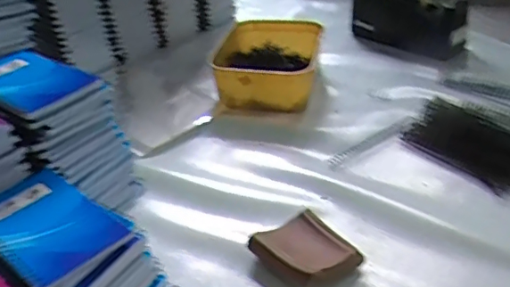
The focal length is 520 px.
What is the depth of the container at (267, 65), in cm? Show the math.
Edges: (210, 63), (316, 63)
Physical span ≈ 17.0 cm
Span in the image = 316 − 210 = 106 px
Depth = focal length × physical span / span in the image = 520 × 17.0 / 106 = 83.4 cm
